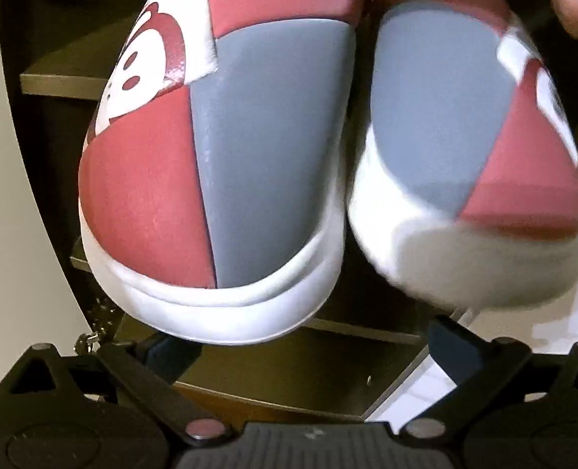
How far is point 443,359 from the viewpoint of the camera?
0.376ft

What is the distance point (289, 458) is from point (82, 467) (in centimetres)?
3.6

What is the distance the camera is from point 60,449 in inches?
1.93

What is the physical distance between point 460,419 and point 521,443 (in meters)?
0.014

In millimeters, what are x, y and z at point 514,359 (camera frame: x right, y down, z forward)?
(58, 33, 80)

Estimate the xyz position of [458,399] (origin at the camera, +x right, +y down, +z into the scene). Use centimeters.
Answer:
(3.5, 3.5, 6.6)

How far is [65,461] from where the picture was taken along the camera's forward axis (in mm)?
46

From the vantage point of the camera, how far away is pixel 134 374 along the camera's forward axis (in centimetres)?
8.1

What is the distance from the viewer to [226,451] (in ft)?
0.181

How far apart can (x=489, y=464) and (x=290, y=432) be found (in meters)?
0.035

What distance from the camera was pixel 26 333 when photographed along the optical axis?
306 millimetres

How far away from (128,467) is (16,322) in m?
0.348

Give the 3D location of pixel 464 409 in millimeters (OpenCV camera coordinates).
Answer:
(34, 35, 62)

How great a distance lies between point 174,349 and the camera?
0.367ft

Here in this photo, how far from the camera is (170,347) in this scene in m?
0.110

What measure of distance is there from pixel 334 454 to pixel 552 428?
0.041m

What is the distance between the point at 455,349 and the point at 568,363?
0.041 meters

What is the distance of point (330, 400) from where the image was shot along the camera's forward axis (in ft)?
1.352
